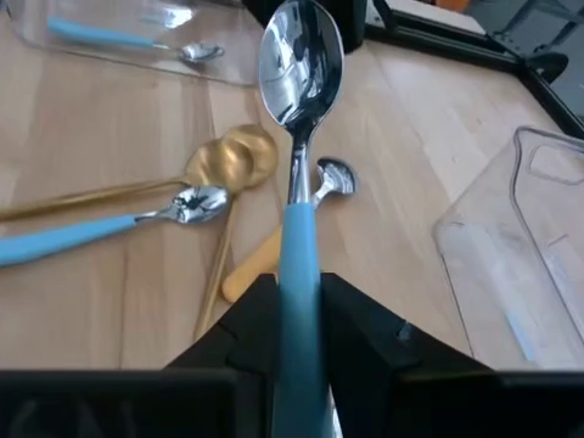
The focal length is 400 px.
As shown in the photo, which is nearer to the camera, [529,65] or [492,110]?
[492,110]

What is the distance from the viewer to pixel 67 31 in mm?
327

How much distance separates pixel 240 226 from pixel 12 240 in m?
0.144

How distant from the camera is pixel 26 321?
0.197 metres

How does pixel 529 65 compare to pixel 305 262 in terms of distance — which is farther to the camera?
pixel 529 65

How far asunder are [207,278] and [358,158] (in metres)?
0.202

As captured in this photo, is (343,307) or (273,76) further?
(273,76)

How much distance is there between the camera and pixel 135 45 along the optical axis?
1.171ft

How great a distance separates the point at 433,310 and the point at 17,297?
0.923 ft

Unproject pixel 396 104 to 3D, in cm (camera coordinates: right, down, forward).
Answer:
(12.1, -13.6, 47.5)

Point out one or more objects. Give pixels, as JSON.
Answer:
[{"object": "blue-handled spoon", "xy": [298, 147]}]

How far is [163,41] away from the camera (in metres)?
0.378

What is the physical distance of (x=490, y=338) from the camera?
0.316 metres

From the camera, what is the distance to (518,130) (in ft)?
0.987

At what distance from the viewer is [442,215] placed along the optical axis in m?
0.382

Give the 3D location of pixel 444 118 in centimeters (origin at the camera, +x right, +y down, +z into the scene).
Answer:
(18.5, -12.3, 49.7)

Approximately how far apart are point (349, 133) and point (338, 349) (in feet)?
1.132

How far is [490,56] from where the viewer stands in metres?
0.637
